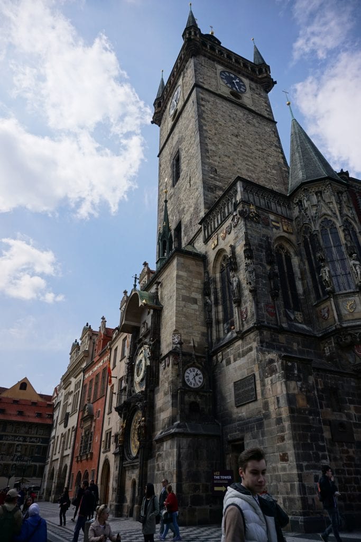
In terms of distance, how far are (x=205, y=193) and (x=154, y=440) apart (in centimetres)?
1313

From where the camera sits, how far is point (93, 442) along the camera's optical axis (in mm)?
28609

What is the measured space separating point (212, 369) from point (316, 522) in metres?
6.95

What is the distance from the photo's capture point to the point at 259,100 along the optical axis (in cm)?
3050

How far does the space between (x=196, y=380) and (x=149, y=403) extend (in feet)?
8.49

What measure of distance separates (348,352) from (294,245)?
5.32m

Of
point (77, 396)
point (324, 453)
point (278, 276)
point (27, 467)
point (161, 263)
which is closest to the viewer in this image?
point (324, 453)

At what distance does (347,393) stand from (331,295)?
3.60 m

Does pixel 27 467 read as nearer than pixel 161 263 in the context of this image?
No

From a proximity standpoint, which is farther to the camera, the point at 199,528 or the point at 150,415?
the point at 150,415

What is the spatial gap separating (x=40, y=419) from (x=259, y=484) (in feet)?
188

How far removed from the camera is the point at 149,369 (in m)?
16.8

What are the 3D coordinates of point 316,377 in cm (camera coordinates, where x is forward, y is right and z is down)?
(1225, 444, 346)

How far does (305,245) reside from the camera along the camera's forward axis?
16.6 metres

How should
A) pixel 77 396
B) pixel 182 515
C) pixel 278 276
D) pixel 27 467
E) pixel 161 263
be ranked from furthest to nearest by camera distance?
1. pixel 27 467
2. pixel 77 396
3. pixel 161 263
4. pixel 278 276
5. pixel 182 515

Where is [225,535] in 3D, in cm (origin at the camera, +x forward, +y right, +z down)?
(262, 31, 185)

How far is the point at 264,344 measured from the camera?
13.0 meters

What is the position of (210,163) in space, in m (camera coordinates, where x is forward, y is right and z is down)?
(22.98, 1.82, -6.56)

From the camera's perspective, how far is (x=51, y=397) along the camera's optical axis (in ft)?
208

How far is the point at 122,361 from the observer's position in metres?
26.0

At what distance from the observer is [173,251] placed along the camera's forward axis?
59.4ft

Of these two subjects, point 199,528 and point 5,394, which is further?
point 5,394

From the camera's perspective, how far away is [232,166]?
2392cm
